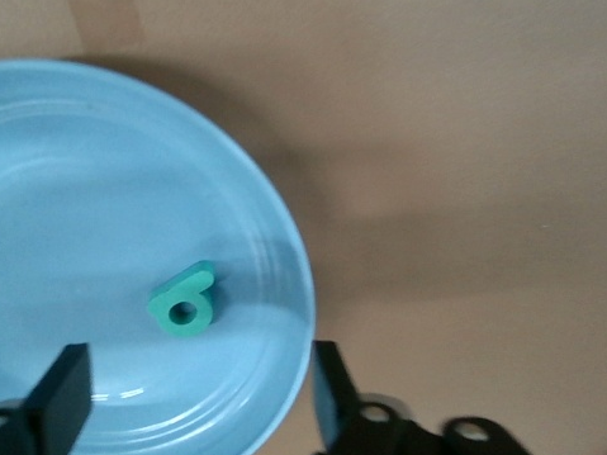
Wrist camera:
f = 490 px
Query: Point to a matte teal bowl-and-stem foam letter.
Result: <185, 301>
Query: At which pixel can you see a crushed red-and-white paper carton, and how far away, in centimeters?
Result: I don't see the crushed red-and-white paper carton anywhere in the frame.
